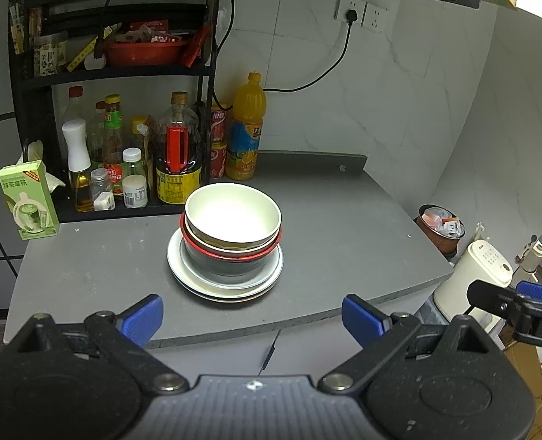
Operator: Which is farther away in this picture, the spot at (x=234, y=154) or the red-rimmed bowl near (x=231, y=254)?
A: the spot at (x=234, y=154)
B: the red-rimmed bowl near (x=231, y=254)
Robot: A
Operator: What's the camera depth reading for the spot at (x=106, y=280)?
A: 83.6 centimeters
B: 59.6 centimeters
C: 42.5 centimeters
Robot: C
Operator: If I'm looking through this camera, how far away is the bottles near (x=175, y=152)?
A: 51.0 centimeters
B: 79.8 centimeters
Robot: A
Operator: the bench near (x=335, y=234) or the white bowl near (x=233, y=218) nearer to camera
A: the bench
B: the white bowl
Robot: B
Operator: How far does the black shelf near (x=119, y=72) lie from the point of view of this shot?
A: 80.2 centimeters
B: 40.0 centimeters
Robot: B
